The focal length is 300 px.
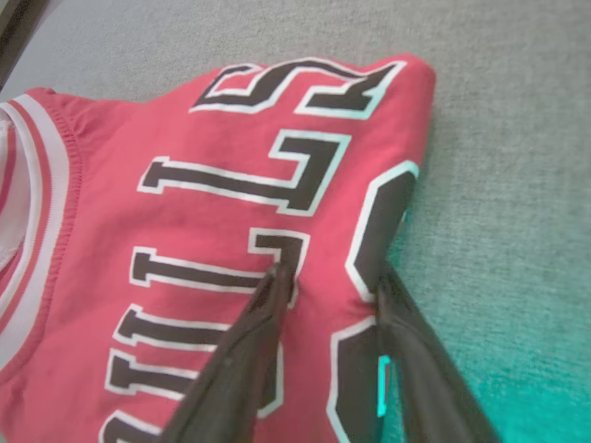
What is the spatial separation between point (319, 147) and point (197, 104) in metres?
0.047

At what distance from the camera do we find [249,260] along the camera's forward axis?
0.334 feet

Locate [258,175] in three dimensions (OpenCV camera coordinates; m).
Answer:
(-0.012, -0.015, 0.101)

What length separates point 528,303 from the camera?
0.240ft

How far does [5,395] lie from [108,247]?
9.4 cm

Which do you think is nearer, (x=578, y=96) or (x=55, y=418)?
(x=578, y=96)

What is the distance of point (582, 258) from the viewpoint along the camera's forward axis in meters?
0.070

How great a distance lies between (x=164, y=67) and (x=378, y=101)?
6.24 inches

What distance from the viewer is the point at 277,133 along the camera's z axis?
99 millimetres

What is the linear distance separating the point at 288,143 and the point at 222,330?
0.064m

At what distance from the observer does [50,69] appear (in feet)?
1.028

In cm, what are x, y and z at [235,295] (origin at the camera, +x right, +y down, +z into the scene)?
(-2.0, 2.4, 10.1)

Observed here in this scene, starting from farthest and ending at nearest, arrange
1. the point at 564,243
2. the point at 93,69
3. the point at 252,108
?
the point at 93,69 → the point at 252,108 → the point at 564,243

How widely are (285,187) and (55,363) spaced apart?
0.119 m

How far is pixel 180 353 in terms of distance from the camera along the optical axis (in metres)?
0.096

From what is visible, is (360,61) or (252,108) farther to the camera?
(360,61)

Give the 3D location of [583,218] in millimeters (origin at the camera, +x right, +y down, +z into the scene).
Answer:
(76, -1, 72)

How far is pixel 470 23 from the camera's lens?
10.5 centimetres

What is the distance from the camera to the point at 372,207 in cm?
8.9

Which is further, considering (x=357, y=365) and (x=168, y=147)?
(x=168, y=147)

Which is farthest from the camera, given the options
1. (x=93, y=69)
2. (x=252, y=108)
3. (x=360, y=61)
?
(x=93, y=69)

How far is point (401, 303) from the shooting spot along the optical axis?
79 mm

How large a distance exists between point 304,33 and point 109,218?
0.115 metres
